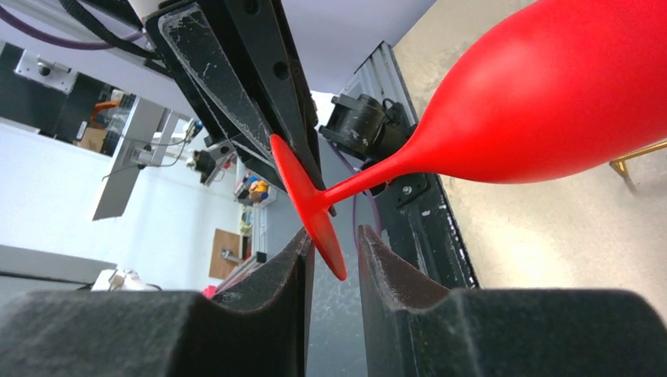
Point (109, 199) is at a depth of 105.2 centimetres.
Seen from the camera, point (100, 221) lies at a depth of 229.0 centimetres.
Point (159, 133) lies at roughly 112.8 centimetres from the camera.
